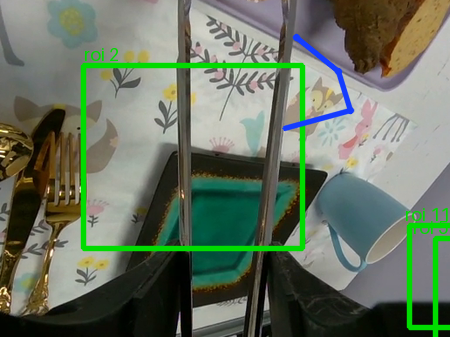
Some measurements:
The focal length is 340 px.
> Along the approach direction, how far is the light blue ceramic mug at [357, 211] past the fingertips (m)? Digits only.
0.184
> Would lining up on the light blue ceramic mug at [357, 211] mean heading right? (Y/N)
Y
